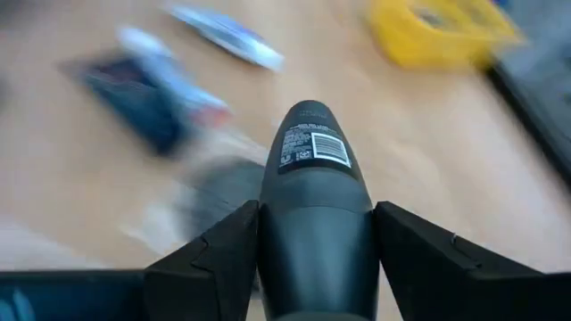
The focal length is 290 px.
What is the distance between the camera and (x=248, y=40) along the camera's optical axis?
245mm

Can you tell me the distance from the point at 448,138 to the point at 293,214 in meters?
0.26

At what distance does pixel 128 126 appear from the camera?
0.20 m

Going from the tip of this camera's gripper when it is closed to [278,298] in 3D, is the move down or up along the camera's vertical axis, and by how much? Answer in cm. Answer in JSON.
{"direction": "down", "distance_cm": 1.8}

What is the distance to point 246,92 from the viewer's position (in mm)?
245

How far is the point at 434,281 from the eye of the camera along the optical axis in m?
0.07

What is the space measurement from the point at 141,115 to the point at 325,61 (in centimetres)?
18.7

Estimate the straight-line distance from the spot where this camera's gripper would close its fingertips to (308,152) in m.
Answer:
0.02

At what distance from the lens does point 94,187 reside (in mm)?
173

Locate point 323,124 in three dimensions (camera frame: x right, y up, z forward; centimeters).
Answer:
(1.6, 1.7, 12.8)

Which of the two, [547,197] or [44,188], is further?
[547,197]

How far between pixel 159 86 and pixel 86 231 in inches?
3.97

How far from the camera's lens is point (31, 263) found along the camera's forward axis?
14.7cm

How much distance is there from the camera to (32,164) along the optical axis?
0.556 ft

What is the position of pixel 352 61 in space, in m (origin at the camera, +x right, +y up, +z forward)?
(0.070, 0.108, 0.309)

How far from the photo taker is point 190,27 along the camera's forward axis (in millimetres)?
263

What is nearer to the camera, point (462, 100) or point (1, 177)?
point (1, 177)

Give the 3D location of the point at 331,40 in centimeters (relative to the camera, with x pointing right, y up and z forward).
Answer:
(4.8, 13.4, 31.7)

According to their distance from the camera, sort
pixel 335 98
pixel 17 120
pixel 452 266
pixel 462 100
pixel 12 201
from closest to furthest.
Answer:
pixel 452 266 → pixel 12 201 → pixel 17 120 → pixel 335 98 → pixel 462 100

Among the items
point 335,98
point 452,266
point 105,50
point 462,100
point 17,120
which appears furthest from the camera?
point 462,100

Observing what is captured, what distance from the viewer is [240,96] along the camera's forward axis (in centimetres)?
24.0

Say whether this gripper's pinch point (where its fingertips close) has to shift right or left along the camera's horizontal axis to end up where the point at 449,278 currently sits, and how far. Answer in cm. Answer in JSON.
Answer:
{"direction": "right", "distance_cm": 2.5}

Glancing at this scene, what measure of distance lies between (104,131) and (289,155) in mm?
147

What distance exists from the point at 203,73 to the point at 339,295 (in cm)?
21.6

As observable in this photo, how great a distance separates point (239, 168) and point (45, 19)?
193mm

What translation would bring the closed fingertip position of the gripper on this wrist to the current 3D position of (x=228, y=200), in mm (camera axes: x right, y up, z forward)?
(-49, -6, 80)

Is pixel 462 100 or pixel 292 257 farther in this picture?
pixel 462 100
